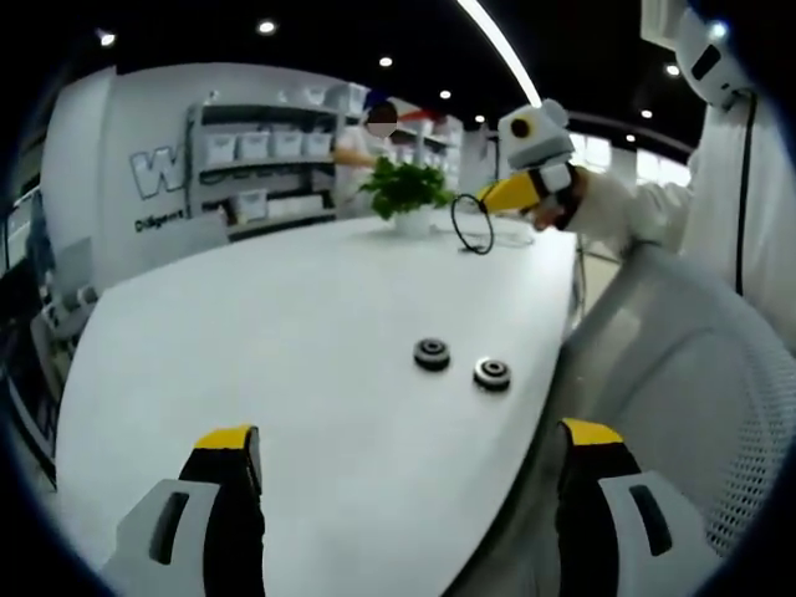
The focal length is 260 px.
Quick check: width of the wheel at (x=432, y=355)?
Around 4.1 centimetres.
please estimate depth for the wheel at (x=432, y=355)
Around 29.4 centimetres.
